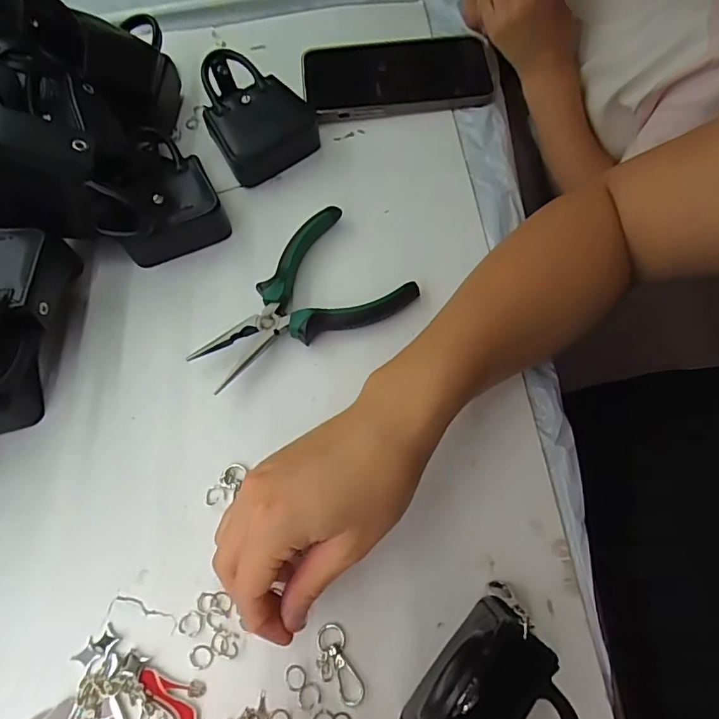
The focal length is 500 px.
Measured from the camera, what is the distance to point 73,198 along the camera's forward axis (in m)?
0.325

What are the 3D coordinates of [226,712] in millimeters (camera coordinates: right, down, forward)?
(-71, 189, 268)

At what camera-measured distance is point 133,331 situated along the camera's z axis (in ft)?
1.170

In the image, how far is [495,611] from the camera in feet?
0.885

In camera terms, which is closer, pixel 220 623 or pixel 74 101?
pixel 220 623

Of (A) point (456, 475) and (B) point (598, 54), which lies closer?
(A) point (456, 475)

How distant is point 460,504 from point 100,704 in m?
0.226

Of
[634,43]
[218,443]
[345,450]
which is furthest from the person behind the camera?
[634,43]

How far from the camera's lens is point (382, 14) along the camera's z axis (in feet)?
1.571

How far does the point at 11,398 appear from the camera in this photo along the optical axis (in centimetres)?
31.2

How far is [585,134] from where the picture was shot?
1.367 feet

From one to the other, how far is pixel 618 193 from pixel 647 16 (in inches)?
6.95

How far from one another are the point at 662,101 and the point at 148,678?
0.501 metres

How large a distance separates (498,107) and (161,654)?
46.7 centimetres

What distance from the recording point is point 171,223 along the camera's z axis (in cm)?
35.8

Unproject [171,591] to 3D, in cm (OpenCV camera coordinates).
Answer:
(-11.0, 13.6, 29.3)

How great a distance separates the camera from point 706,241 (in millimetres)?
261

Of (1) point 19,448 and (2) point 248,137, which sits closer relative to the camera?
(1) point 19,448

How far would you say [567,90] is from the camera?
407 mm

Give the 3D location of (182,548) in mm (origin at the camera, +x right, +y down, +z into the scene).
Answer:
(-106, 114, 302)

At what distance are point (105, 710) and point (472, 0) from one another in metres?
0.577

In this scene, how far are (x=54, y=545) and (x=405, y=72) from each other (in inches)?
18.49

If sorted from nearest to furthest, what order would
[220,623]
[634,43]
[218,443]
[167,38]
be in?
[220,623] → [218,443] → [634,43] → [167,38]
